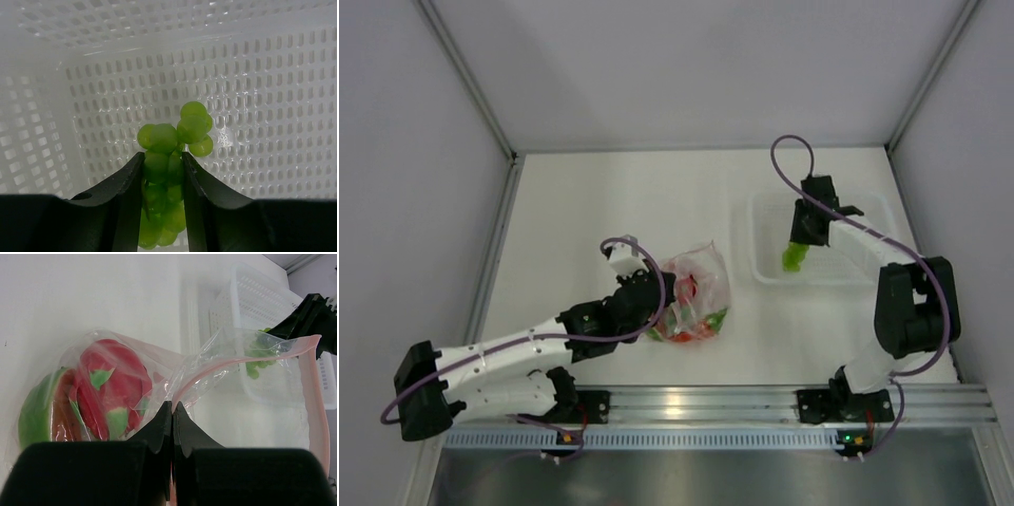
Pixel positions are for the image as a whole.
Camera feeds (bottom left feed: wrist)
[request] Please tell me the depth of the green-rinded melon slice at [44, 411] as seen from the camera. (Unit: inches) Roughly is fine. Reply in plain English.
[reply] The camera depth at the green-rinded melon slice at [44, 411] is 8 in.
[request] Estimate, in the real 3D scene, the distance from the green-rinded melon slice at [44, 411] to point [24, 297]. (Unit: inches) Roughly is fine. Reply in plain English.
[reply] The distance from the green-rinded melon slice at [44, 411] to point [24, 297] is 7 in.
[request] Depth check: which is nearer the camera, point [98, 326] or point [260, 273]? Reply in plain English.
[reply] Depth-wise, of point [98, 326] and point [260, 273], the nearer is point [98, 326].
[request] Tell me the distance from the viewpoint to point [24, 297]. (Unit: inches) Roughly is fine. Reply in plain English.
[reply] The estimated depth of point [24, 297] from the camera is 11 in.
